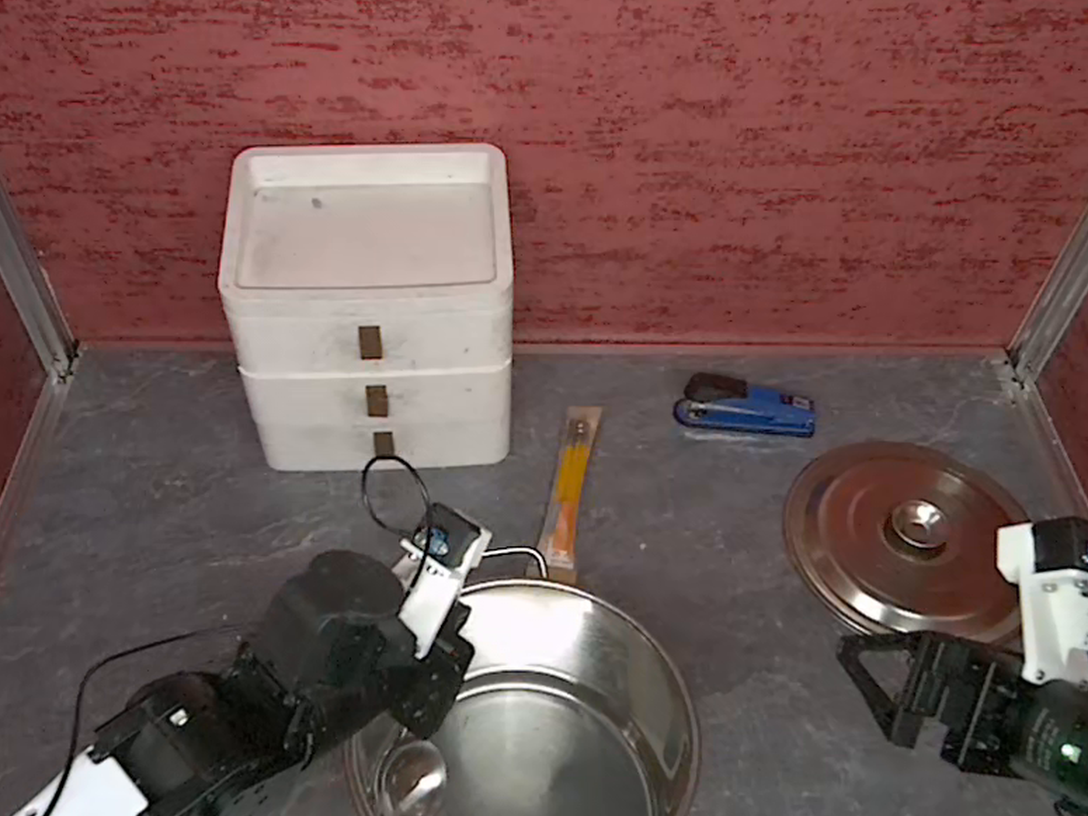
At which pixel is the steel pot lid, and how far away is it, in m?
(904, 535), 1.039 m
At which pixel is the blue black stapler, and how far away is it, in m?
(723, 403), 1.163 m
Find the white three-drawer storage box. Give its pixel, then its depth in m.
(367, 292), 0.931 m
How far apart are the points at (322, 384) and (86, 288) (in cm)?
39.4
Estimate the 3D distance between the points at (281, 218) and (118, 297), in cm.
31.8
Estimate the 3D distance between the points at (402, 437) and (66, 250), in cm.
45.6
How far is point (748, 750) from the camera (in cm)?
92.0
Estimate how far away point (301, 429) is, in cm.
106.5
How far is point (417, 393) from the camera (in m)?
1.020
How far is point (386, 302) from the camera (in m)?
0.931
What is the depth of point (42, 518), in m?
1.081
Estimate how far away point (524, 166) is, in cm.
105.3
